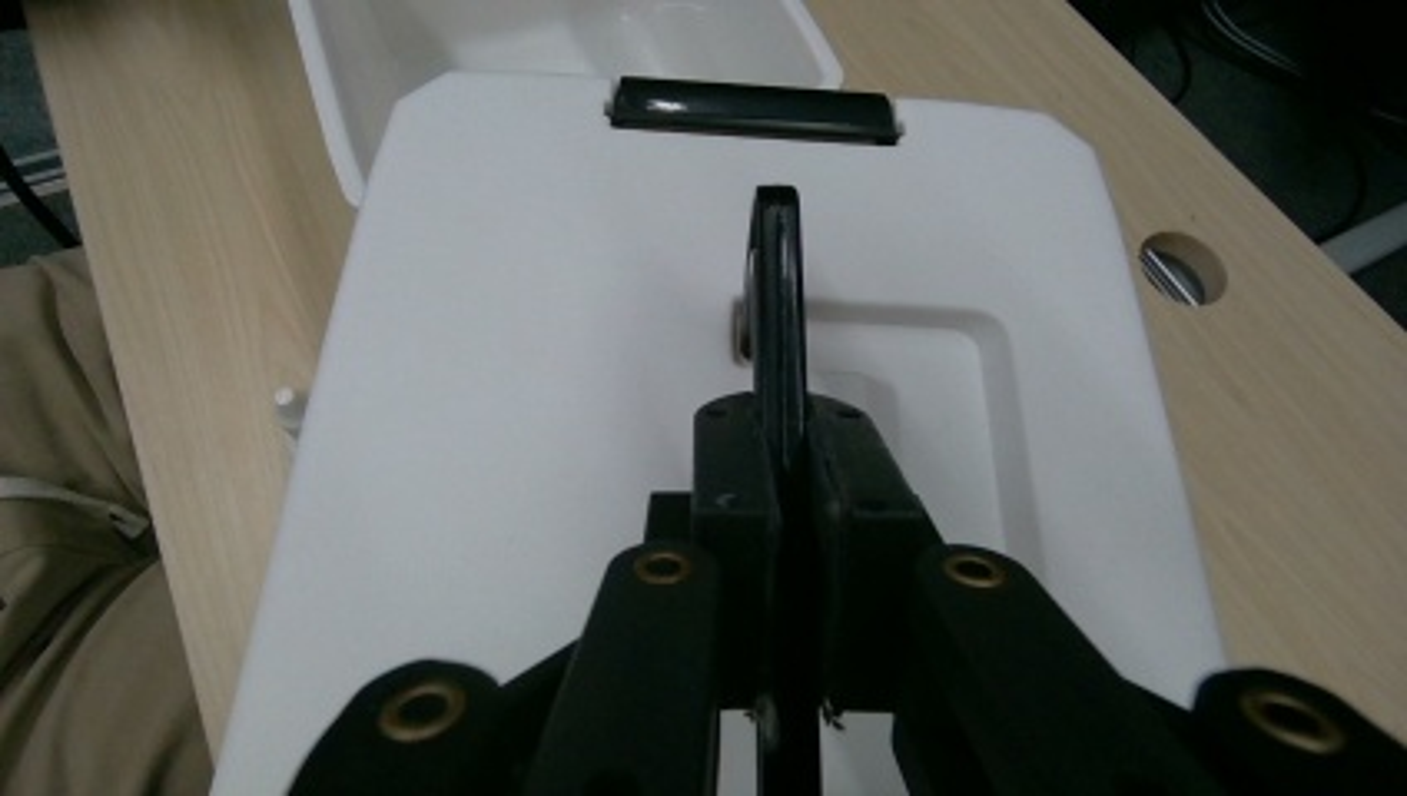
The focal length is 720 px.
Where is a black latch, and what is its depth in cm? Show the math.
Position in the image: (754, 107)
Endpoints: (612, 101), (897, 120)
Apparent size = sqrt((897 - 612)**2 + (120 - 101)**2) = 286 px
Actual size ~ 6.8 cm
Depth = focal length * actual size / apparent size = 720 * 6.8 / 286 = 17.1 cm
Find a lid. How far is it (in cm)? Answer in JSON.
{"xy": [529, 412], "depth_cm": 13.0}
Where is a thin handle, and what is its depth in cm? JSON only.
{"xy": [774, 313], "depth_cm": 10.2}
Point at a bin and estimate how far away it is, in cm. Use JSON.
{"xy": [549, 34], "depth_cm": 43.4}
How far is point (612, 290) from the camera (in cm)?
15.2
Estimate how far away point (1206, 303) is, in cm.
41.5
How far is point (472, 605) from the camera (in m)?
0.105
